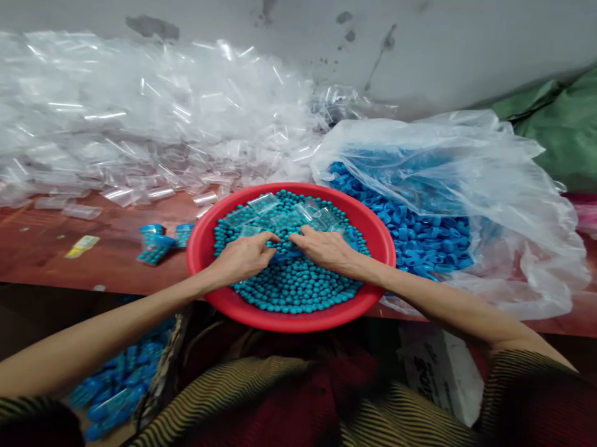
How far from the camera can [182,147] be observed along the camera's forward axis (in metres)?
0.514

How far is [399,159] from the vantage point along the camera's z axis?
0.408 metres

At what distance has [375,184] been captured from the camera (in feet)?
1.426

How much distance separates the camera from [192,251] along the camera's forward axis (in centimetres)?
29.4

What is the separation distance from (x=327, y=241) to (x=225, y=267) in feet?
0.479

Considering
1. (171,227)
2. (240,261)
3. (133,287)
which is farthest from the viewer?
(171,227)

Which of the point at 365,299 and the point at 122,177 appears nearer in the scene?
the point at 365,299

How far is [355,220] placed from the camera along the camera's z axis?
39.9 centimetres

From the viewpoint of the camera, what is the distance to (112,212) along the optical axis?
1.459 feet

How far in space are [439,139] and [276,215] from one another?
403 millimetres

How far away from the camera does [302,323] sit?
0.248 m

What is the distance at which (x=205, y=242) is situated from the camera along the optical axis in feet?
1.044

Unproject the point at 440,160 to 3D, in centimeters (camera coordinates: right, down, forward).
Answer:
(33.9, -19.9, 45.7)

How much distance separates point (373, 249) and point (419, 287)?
0.132 m

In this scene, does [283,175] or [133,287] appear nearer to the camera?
[133,287]

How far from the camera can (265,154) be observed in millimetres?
495

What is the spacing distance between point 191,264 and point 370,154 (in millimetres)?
395

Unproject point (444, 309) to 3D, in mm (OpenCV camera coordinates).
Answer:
(168, 132, 220)

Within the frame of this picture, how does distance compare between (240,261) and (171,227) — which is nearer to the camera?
(240,261)

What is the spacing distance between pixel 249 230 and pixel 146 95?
466 mm

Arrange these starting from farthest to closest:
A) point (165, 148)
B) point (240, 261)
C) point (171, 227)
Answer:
point (165, 148)
point (171, 227)
point (240, 261)

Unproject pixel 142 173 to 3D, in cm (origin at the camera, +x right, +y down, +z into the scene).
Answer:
(-37.5, -16.0, 48.5)

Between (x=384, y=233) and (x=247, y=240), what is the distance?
0.785ft
